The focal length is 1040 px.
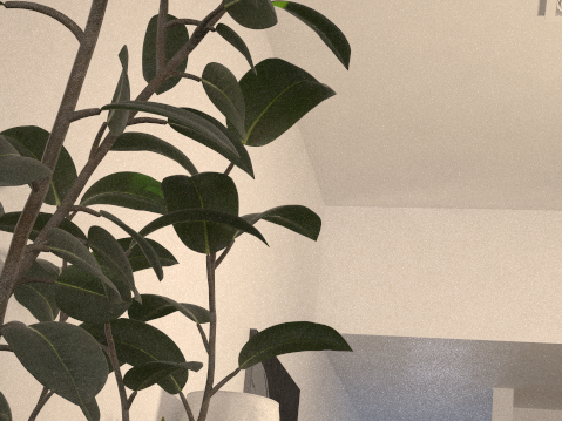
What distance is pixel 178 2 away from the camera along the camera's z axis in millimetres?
3452

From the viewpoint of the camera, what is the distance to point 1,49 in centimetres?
222

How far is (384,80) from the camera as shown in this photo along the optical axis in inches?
198

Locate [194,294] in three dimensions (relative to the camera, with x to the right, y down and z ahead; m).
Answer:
(-0.31, 0.30, 3.67)

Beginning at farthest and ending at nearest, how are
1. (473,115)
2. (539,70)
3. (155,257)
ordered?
(473,115), (539,70), (155,257)

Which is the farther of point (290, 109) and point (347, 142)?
point (347, 142)

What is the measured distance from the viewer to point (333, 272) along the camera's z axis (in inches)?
251

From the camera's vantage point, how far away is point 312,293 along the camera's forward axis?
20.2 ft

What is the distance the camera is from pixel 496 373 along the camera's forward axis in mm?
6775

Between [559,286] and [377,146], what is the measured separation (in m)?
1.42

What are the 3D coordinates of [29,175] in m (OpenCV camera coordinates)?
(-0.21, -0.03, 0.89)

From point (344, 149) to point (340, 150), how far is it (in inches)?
1.1

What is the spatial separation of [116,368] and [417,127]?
4.03 m

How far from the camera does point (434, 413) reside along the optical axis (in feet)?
26.9

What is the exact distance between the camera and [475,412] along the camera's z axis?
26.3 ft

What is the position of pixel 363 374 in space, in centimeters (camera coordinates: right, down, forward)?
(57, 114, 718)

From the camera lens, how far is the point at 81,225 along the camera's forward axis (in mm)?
2648

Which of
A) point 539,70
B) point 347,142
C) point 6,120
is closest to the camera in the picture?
point 6,120

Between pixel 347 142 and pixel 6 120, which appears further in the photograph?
pixel 347 142

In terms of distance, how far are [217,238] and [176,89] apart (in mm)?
1764

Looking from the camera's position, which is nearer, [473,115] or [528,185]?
[473,115]

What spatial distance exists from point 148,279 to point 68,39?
2.86 ft

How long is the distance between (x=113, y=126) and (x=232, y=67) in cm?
278
